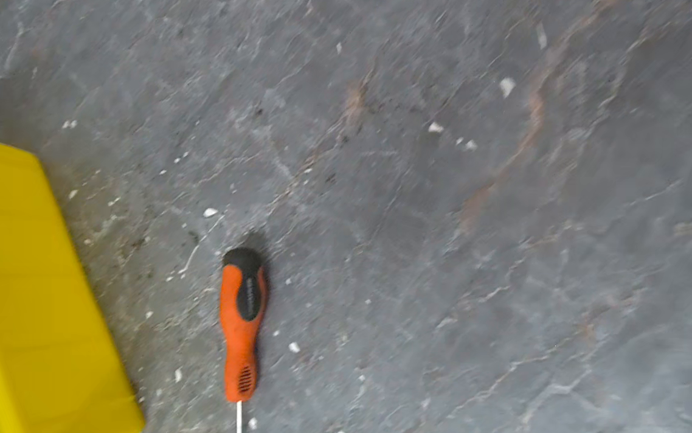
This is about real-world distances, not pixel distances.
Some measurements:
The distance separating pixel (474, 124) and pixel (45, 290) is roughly 28.3 cm.
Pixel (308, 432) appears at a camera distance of 24.8 cm.
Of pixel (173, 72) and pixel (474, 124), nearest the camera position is pixel (474, 124).
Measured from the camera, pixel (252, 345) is 26.0 cm away.
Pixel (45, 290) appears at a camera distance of 29.5 cm.
